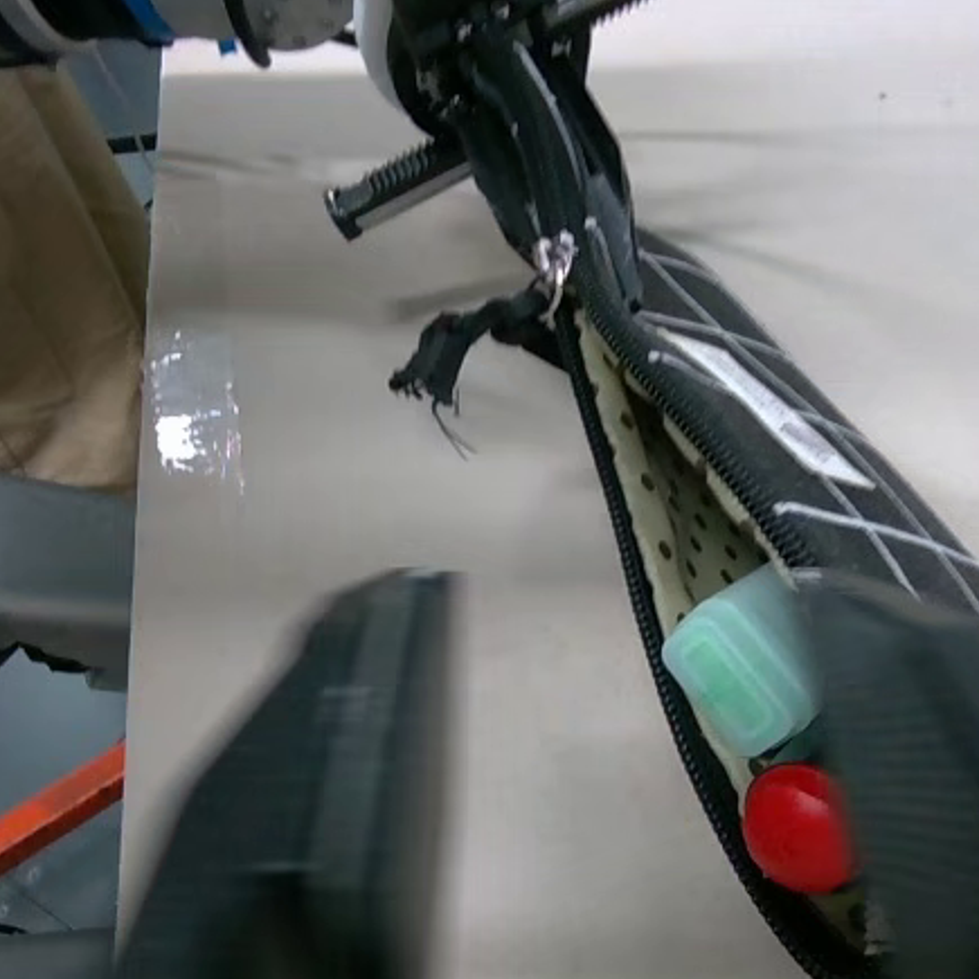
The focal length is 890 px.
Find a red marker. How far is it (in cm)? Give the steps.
Location: (800, 824)
Endpoints: (782, 767), (807, 895)
Apparent size = √((807 − 782)² + (895 − 767)²) = 130 px
Physical size ≈ 1.7 cm
Distance = focal length × physical size / apparent size = 890 × 1.7 / 130 = 11.6 cm
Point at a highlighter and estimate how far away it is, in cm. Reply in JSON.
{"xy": [741, 665], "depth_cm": 12.9}
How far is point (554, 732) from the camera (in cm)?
21.8
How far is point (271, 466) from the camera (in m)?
0.273
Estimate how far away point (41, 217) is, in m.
0.654
